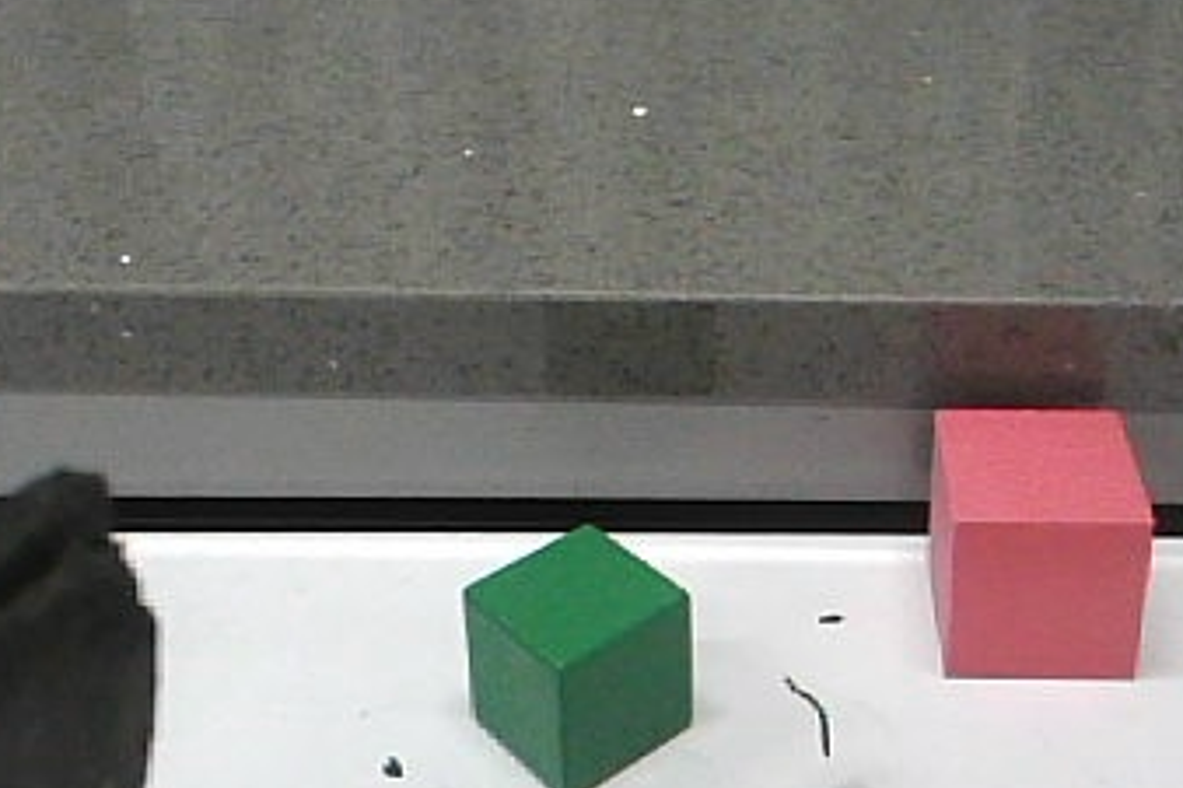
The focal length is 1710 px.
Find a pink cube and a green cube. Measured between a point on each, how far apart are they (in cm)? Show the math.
Pink cube: at (1041, 516), depth ≈ 50.8 cm
Green cube: at (582, 674), depth ≈ 47.2 cm
Offset across the image ≈ 13.7 cm
Depth offset = 50.8 - 47.2 = 3.6 cm
Total distance = √(offset across the image² + depth offset²) = √(13.7² + 3.6²) = 14.2 cm
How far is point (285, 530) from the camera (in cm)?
60.3
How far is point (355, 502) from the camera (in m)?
0.607
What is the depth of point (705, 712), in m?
0.520
